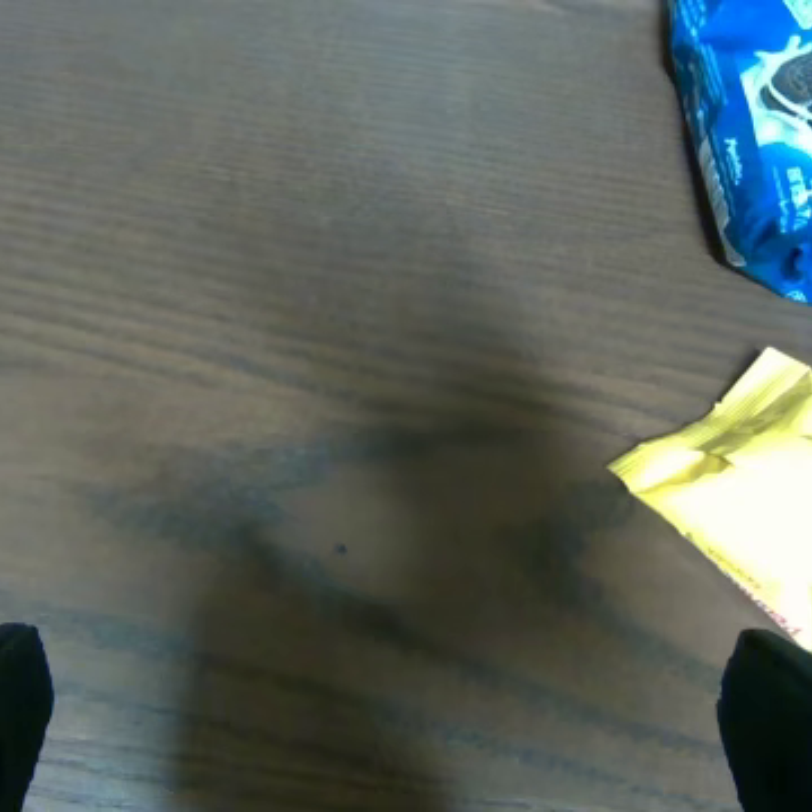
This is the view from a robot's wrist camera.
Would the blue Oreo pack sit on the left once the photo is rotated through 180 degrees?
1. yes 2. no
1. yes
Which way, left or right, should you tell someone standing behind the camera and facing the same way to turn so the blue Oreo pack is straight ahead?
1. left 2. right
2. right
